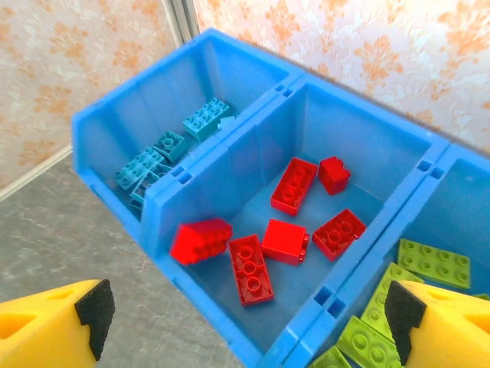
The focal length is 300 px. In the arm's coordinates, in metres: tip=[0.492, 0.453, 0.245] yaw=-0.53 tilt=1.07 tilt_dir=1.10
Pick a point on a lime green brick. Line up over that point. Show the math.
Lime green brick: at (373, 316)
Where the gripper would land: (269, 344)
Error right in the image ~ 0.091 m
Error up in the image ~ 0.029 m
Image right, in the arm's axes = (cos(yaw), sin(yaw)) = (cos(-0.53), sin(-0.53)) = (0.863, -0.506)
Image up, in the arm's axes = (-sin(yaw), cos(yaw)) = (0.506, 0.863)
Move = error right * image right + error up * image up = 0.091 * (0.863, -0.506) + 0.029 * (0.506, 0.863) = (0.093, -0.021) m
New position = tip + move = (0.492, 0.453) + (0.093, -0.021) = (0.585, 0.432) m
Length of the move = sqrt(0.093**2 + (-0.021)**2) = 0.095 m
Lined up already (within 0.02 m)? 0.095 >= 0.02, so no
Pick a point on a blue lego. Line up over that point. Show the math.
Blue lego: at (171, 145)
Where the gripper would land: (269, 344)
Error right in the image ~ -0.122 m
Error up in the image ~ 0.240 m
Image right, in the arm's axes = (cos(yaw), sin(yaw)) = (cos(-0.53), sin(-0.53)) = (0.863, -0.506)
Image up, in the arm's axes = (-sin(yaw), cos(yaw)) = (0.506, 0.863)
Move = error right * image right + error up * image up = -0.122 * (0.863, -0.506) + 0.240 * (0.506, 0.863) = (0.016, 0.269) m
New position = tip + move = (0.492, 0.453) + (0.016, 0.269) = (0.508, 0.722) m
Length of the move = sqrt(0.016**2 + 0.269**2) = 0.269 m
Lined up already (within 0.02 m)? 0.269 >= 0.02, so no
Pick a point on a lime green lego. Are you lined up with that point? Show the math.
Lime green lego: at (446, 267)
Where the gripper would land: (269, 344)
Error right in the image ~ 0.171 m
Error up in the image ~ 0.071 m
Image right, in the arm's axes = (cos(yaw), sin(yaw)) = (cos(-0.53), sin(-0.53)) = (0.863, -0.506)
Image up, in the arm's axes = (-sin(yaw), cos(yaw)) = (0.506, 0.863)
Move = error right * image right + error up * image up = 0.171 * (0.863, -0.506) + 0.071 * (0.506, 0.863) = (0.183, -0.025) m
New position = tip + move = (0.492, 0.453) + (0.183, -0.025) = (0.675, 0.428) m
Length of the move = sqrt(0.183**2 + (-0.025)**2) = 0.185 m
Lined up (within 0.02 m)? 0.185 >= 0.02, so no
